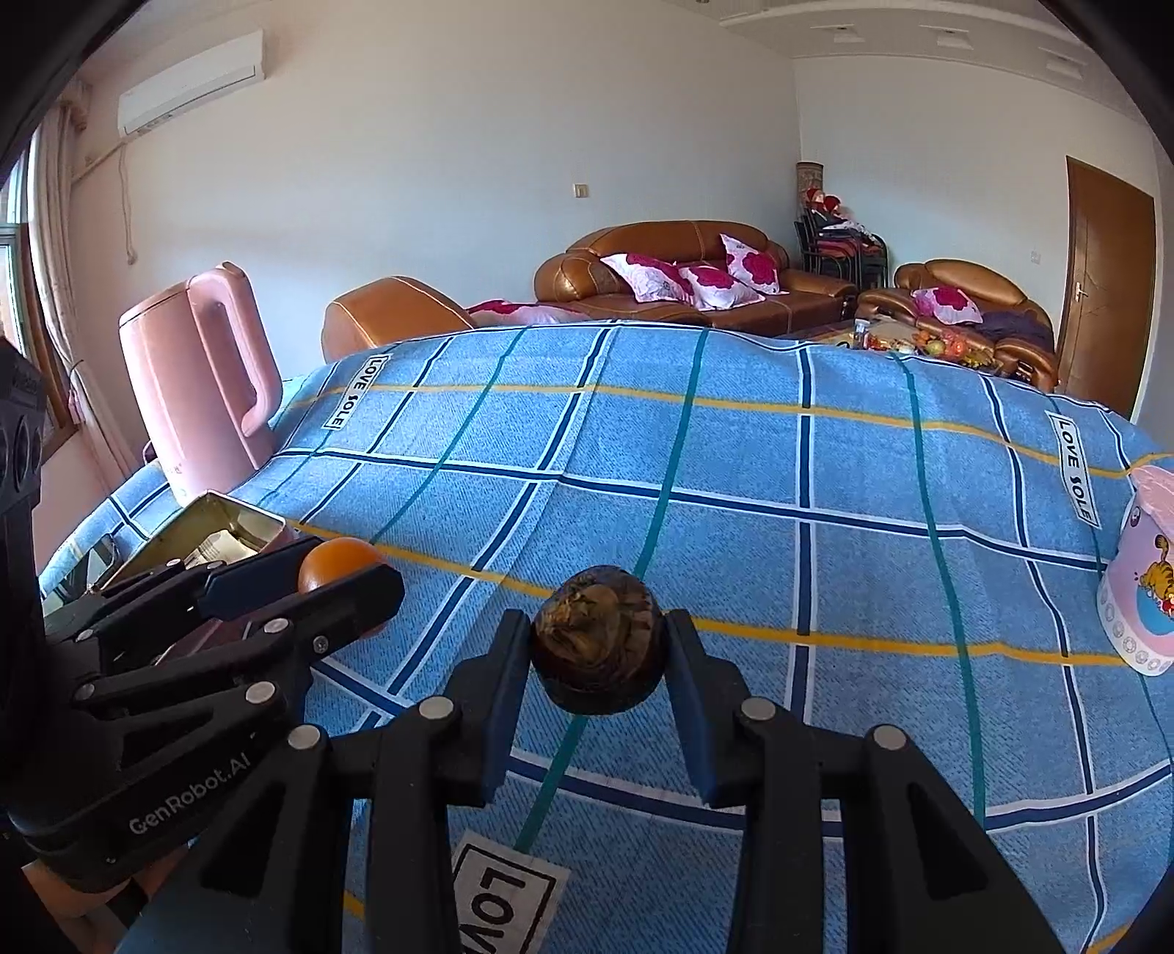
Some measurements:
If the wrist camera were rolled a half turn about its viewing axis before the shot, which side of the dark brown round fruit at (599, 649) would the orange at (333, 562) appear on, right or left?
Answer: Right
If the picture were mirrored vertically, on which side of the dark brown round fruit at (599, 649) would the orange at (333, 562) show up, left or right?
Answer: Left
